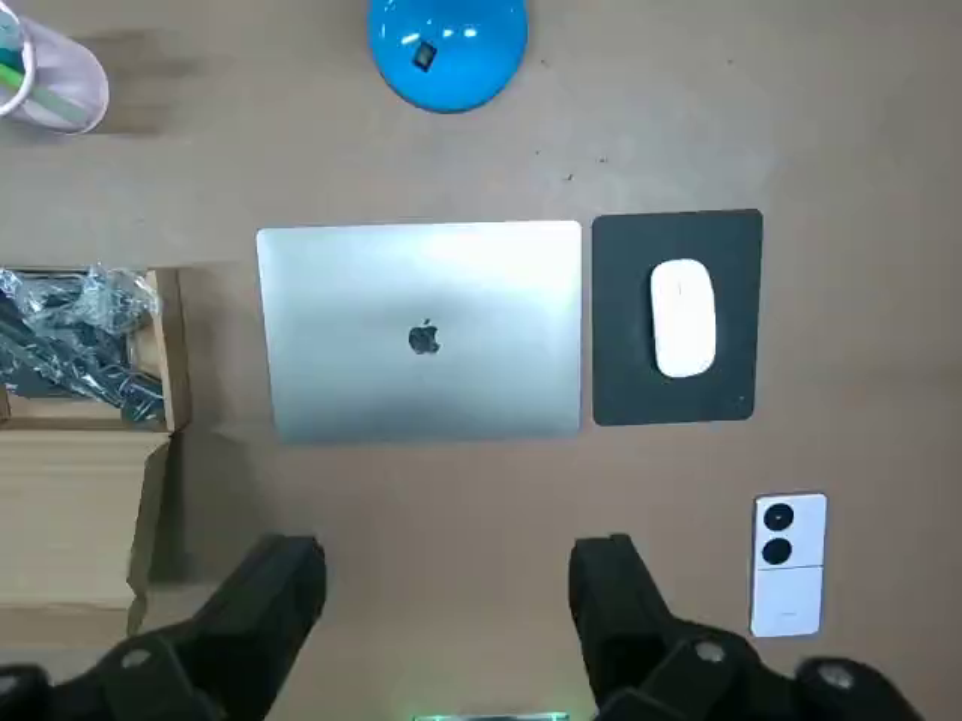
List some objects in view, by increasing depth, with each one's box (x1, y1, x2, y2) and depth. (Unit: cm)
- green pen: [0, 63, 89, 126], 48.7 cm
- blue round object: [368, 0, 528, 113], 51.3 cm
- clear plastic bag: [0, 266, 164, 422], 52.4 cm
- cardboard box: [0, 270, 189, 647], 52.4 cm
- white computer mouse: [651, 258, 715, 379], 54.2 cm
- silver laptop: [257, 221, 582, 443], 56.6 cm
- black mouse pad: [592, 210, 762, 425], 58.4 cm
- white flip phone: [750, 493, 828, 637], 62.2 cm

